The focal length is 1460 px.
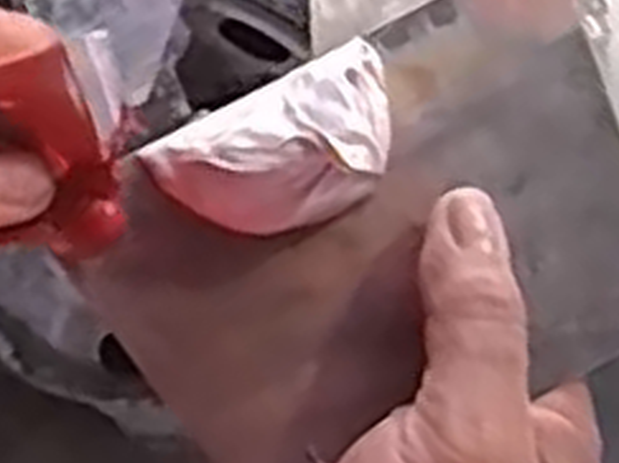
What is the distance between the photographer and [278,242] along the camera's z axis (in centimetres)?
35.3

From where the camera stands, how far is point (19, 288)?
135.4 cm

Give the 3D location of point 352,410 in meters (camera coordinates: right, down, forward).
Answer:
(0.010, 0.043, 0.345)

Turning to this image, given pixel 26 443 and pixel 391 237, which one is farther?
pixel 26 443

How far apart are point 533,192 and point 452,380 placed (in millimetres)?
61

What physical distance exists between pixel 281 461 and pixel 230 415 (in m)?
0.02

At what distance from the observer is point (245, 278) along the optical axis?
351mm

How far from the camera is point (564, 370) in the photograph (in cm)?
35.2

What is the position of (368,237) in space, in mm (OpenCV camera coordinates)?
(14, 2, 355)

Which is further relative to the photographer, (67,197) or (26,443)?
(26,443)

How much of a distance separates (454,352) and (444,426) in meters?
0.02

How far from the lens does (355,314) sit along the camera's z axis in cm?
35.2

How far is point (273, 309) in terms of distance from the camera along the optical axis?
0.35 m

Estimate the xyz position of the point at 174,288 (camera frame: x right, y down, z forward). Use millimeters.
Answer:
(-33, 14, 350)

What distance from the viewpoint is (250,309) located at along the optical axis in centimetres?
35.1

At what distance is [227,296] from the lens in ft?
1.15

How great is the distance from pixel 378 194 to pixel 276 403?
0.185 ft

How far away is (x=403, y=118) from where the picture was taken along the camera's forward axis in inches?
14.13

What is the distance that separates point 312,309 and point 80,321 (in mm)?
999

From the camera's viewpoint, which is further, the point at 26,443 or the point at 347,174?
the point at 26,443

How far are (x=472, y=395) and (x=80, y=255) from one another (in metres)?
0.10
